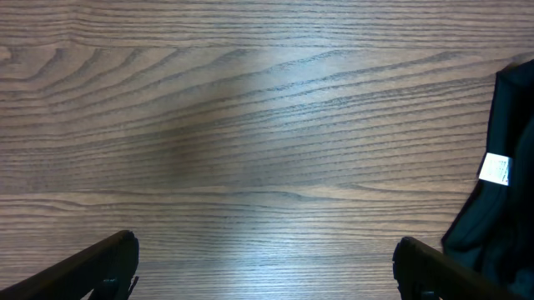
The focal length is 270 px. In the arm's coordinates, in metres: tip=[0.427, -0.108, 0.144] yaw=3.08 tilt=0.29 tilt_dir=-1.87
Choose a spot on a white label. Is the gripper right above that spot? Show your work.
White label: pixel (497, 162)
Spot straight below the gripper: (255, 159)
Gap right in the image ≈ 0.233 m
Gap up in the image ≈ -0.004 m
Image right, in the arm's axes = (cos(yaw), sin(yaw)) = (cos(3.08), sin(3.08)) = (-0.998, 0.062)
Image up, in the arm's axes = (-sin(yaw), cos(yaw)) = (-0.062, -0.998)
Move = gap right · image right + gap up · image up = 0.233 · (-0.998, 0.062) + (-0.004) · (-0.062, -0.998) = (-0.232, 0.018) m
Goal = tip + move = (0.427, -0.108) + (-0.232, 0.018) = (0.195, -0.090) m
Length of the move = √((-0.232)² + 0.018²) = 0.233 m
Lined up (within 0.02 m)? 0.233 ≥ 0.02, so no
